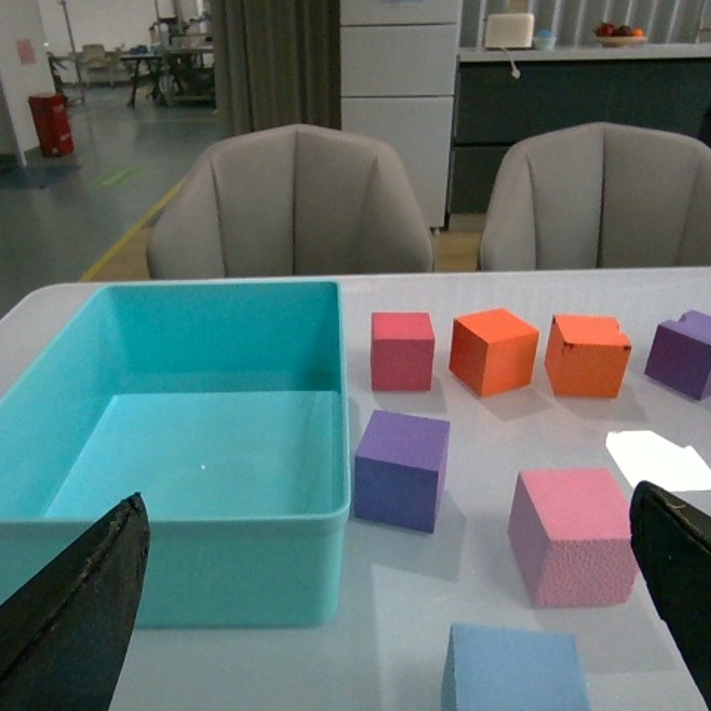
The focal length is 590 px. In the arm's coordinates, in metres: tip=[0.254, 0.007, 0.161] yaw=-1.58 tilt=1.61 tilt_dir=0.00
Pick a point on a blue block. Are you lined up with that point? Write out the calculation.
Blue block: at (502, 670)
Where the gripper would land if it went straight down: below the image
Offset right in the image ≈ 0.079 m
Offset up in the image ≈ 0.093 m
Image right, in the arm's axes = (cos(yaw), sin(yaw)) = (cos(-1.58), sin(-1.58)) = (-0.009, -1.000)
Image up, in the arm's axes = (-sin(yaw), cos(yaw)) = (1.000, -0.009)
Move = offset right × image right + offset up × image up = 0.079 × (-0.009, -1.000) + 0.093 × (1.000, -0.009) = (0.092, -0.080) m
Goal = tip + move = (0.254, 0.007) + (0.092, -0.080) = (0.346, -0.073) m
Distance to move = √(0.092² + (-0.080)²) = 0.122 m
Lined up (within 0.02 m)? 0.122 ≥ 0.02, so no
